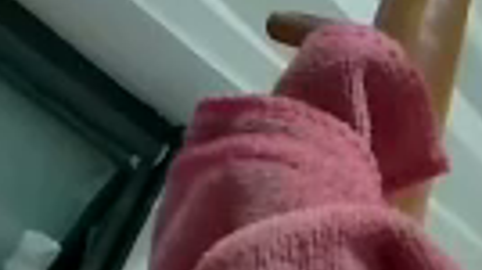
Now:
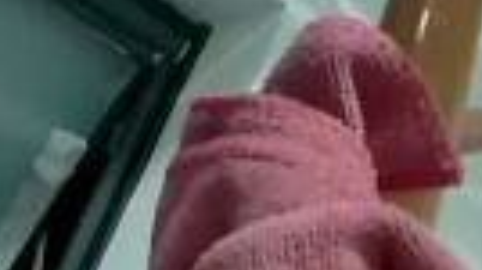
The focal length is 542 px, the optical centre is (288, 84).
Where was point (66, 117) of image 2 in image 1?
[40, 218]
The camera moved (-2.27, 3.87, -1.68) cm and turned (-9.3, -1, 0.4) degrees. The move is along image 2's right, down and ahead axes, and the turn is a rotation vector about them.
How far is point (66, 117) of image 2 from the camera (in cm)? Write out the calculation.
Match in image 1: (40, 218)
Lens distortion: too large to triangulate
Estimated depth ≈ 113.6 cm
